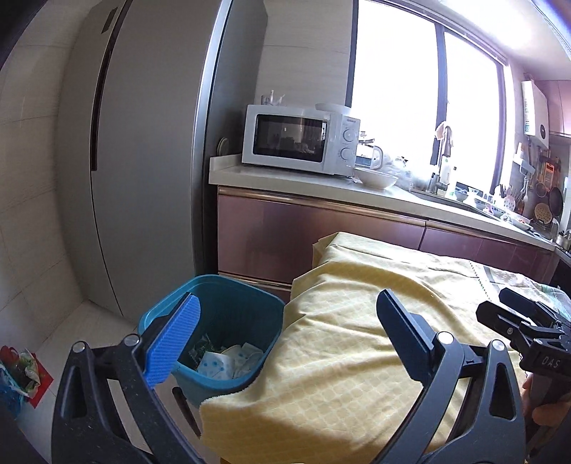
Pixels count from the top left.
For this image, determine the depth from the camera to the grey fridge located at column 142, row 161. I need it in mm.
561 mm
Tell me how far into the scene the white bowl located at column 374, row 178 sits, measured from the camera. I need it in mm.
769 mm
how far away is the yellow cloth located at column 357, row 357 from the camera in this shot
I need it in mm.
190 mm
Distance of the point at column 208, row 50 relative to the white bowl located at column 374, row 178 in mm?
718 mm
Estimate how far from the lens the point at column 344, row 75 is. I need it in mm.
977 mm
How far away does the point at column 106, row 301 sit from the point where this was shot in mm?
829 mm
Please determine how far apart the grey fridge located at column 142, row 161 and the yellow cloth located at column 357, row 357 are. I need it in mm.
738 mm
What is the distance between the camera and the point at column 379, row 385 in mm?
160 mm
